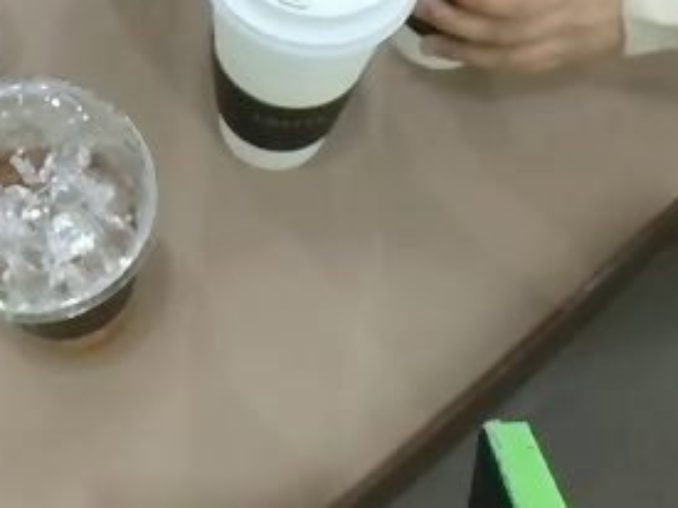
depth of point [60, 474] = 419 mm.
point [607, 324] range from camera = 486 mm.
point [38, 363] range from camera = 433 mm.
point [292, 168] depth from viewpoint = 486 mm.
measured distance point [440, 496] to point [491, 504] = 337 mm.
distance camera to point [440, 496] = 443 mm.
